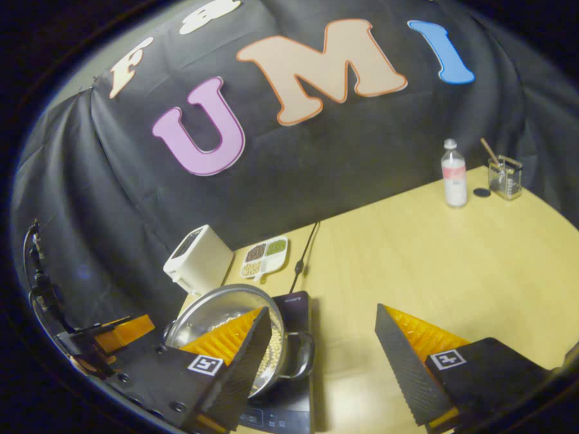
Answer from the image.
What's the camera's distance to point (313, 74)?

39.7 centimetres

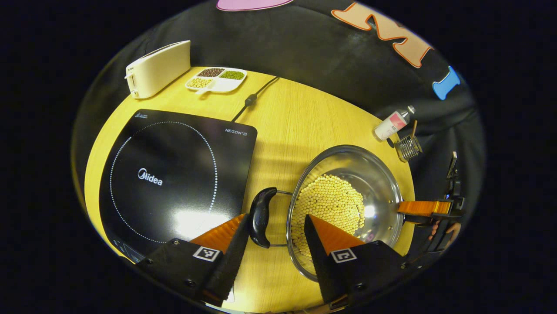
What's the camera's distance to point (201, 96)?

27.6 centimetres

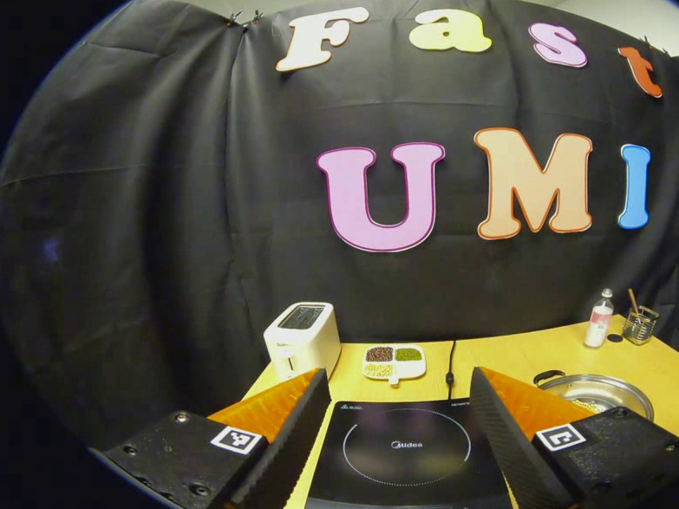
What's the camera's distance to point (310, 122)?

65.7 centimetres

